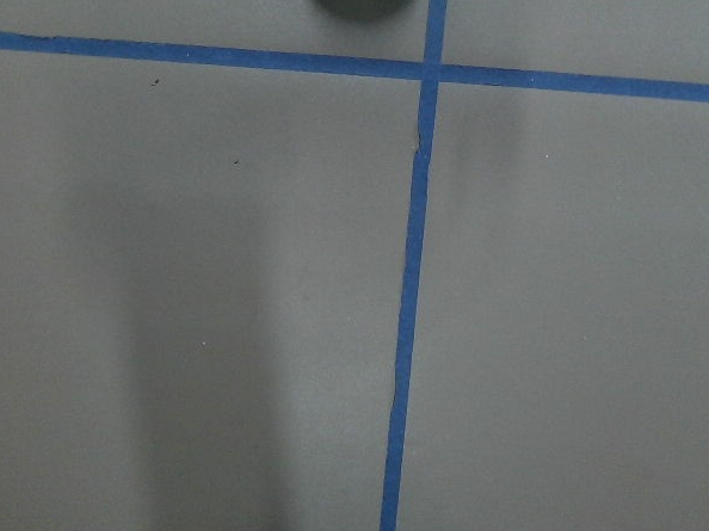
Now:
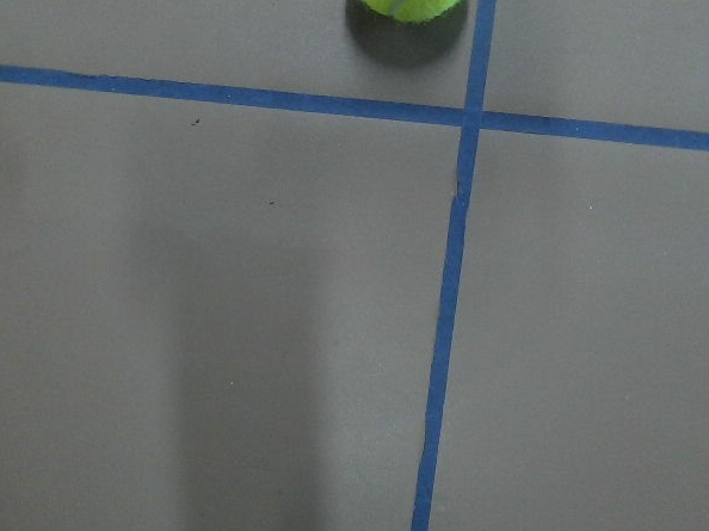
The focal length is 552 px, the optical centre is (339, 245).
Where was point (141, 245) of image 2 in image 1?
[106, 209]
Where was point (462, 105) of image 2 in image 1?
[421, 59]
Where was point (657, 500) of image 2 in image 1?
[614, 433]
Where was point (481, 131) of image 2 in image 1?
[441, 85]
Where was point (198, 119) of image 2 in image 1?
[158, 80]
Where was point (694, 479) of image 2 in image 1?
[648, 411]
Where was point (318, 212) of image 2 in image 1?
[282, 170]
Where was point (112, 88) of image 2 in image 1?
[67, 50]
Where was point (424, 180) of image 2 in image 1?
[386, 135]
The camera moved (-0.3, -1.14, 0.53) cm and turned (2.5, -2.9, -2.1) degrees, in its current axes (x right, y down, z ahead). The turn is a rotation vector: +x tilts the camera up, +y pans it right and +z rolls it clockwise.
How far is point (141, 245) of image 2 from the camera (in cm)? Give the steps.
Match in image 1: (106, 209)
Lens distortion: small
Without the rotation = (106, 209) rotated by (-2.5, 2.9, 2.1) degrees = (140, 226)
Shift in y = 226 - 245 = -19 px
Pixels from centre = 226 - 245 = -19 px
Depth = (focal length × move down - pixels from centre × move ahead) / shift = (552 × (-1.14) - (-19) × 0.53) / (-19) = (-629.28 - (-10.07)) / (-19) = -619.21 / (-19) = 32.6 cm
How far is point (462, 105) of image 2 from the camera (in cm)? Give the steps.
Match in image 1: (421, 59)
Lens distortion: small
Without the rotation = (421, 59) rotated by (-2.5, 2.9, 2.1) degrees = (455, 87)
Shift in y = 87 - 105 = -18 px
Pixels from centre = 87 - 245 = -158 px
Depth = (focal length × move down - pixels from centre × move ahead) / shift = (552 × (-1.14) - (-158) × 0.53) / (-18) = (-629.28 - (-83.74)) / (-18) = -545.54 / (-18) = 30.3 cm
